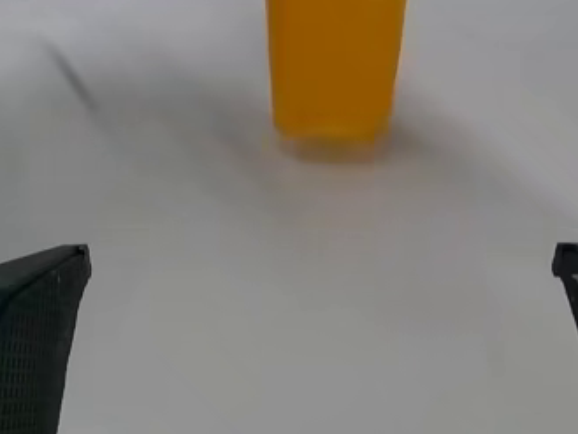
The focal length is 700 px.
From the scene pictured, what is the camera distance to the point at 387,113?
1.047ft

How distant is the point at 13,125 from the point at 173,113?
7.9 cm

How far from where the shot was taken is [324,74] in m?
0.296

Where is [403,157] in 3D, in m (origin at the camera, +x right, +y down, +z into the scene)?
(0.051, -0.027, 0.320)

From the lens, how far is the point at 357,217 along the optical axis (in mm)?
291

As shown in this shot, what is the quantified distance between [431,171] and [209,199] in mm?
99

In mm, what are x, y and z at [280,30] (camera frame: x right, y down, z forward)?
(-4, -77, 285)

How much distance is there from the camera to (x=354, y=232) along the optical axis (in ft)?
0.934

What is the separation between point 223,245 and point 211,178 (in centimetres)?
4.2

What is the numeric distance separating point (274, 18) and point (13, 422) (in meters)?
0.236

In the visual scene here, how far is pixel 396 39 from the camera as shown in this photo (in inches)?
11.54

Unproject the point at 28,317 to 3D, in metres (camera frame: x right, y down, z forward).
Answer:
(-0.030, 0.011, 0.077)

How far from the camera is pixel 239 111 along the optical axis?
345 millimetres

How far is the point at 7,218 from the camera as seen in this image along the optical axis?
0.288 meters

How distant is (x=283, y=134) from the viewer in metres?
0.330

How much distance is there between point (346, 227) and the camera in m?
0.287
